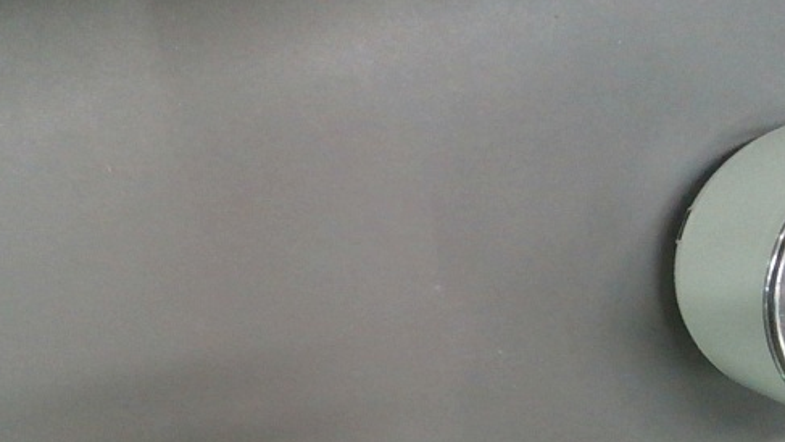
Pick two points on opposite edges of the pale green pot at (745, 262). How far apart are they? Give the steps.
Physical span: about 20.5 cm
Opposite edges: (749, 144), (749, 387)
Apparent span = 387 - 144 = 243 px
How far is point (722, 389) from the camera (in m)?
0.592
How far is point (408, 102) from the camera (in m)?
0.536
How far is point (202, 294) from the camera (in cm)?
56.2
